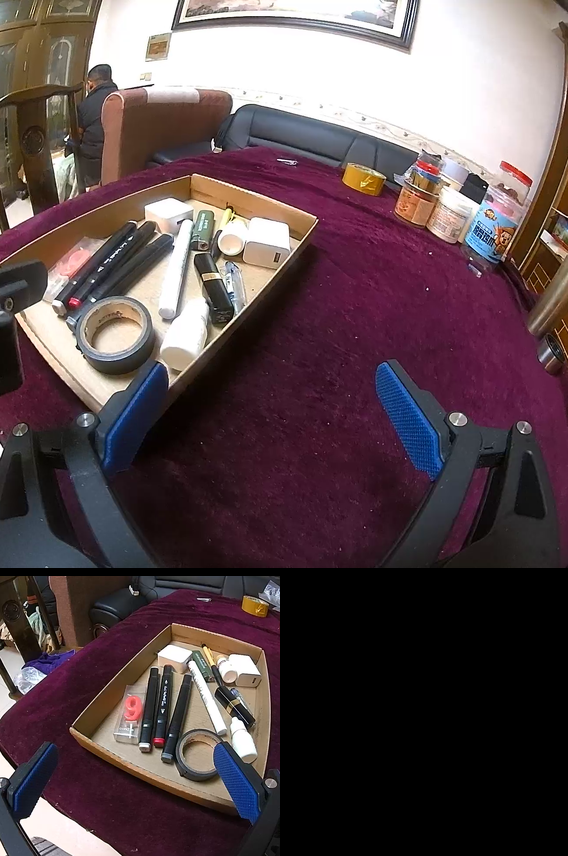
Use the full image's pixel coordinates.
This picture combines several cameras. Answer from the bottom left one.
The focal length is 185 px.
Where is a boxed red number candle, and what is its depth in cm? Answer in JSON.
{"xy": [132, 712], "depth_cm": 23.8}
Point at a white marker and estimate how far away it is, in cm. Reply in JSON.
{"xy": [206, 695], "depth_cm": 24.4}
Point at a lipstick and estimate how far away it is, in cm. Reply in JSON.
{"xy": [235, 706], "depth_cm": 22.1}
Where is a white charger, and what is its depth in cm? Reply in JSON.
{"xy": [246, 670], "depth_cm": 26.0}
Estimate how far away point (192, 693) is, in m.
0.265
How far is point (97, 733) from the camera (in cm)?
22.9
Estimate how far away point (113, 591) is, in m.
1.486
